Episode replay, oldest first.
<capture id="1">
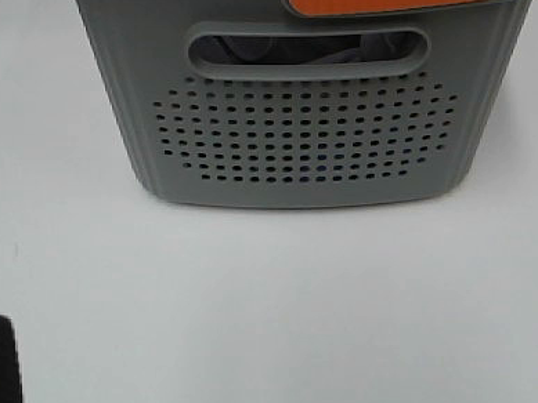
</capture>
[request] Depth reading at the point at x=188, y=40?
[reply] The point at x=188, y=40 sits about 13.0 in away.
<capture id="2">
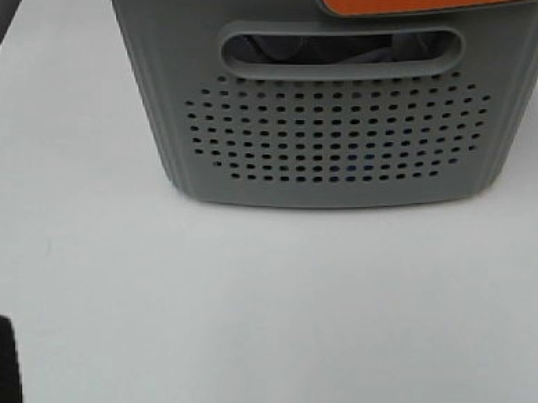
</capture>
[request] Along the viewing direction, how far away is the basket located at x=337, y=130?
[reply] Estimated at 15.0 in.
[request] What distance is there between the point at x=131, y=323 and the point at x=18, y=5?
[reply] 15.9 in or so.
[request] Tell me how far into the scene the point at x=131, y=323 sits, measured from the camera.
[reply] It's roughly 15.9 in from the lens.
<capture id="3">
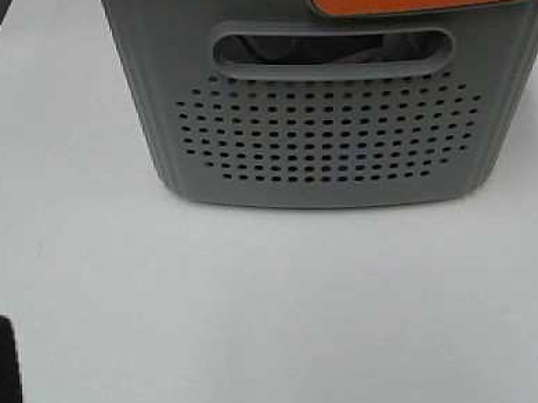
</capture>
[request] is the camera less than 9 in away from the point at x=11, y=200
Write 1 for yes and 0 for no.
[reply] 0
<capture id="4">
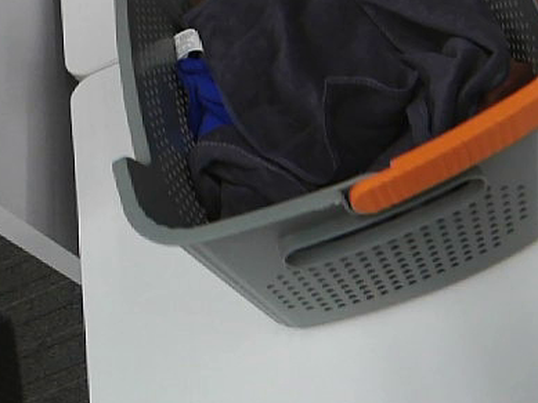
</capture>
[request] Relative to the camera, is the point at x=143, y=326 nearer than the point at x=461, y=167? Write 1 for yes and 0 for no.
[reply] 0
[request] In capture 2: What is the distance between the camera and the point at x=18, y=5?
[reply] Maybe 26.2 in.
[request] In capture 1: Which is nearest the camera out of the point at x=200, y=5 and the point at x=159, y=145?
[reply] The point at x=200, y=5 is in front.
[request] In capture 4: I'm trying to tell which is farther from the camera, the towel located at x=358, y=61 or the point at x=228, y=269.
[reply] The farther one is the towel located at x=358, y=61.
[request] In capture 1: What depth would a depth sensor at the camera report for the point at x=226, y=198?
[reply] The point at x=226, y=198 sits about 17.3 in away.
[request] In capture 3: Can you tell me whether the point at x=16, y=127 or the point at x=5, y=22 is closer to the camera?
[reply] The point at x=16, y=127 is closer to the camera.
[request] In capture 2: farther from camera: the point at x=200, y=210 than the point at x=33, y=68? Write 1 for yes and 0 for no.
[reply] 0
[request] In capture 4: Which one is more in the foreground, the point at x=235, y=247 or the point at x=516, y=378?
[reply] Looks like the point at x=235, y=247.
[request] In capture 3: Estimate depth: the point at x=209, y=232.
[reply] The point at x=209, y=232 sits about 17.5 in away.
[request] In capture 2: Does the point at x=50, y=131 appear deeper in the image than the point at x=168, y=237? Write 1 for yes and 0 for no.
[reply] 1
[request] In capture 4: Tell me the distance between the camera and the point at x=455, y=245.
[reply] Looks like 17.1 in.
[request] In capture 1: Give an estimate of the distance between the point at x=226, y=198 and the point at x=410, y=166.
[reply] The distance is about 4.6 in.
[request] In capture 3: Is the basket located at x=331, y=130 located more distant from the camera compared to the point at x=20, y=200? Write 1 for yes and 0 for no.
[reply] 0
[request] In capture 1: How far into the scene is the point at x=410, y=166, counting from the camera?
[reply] That's 16.4 in.
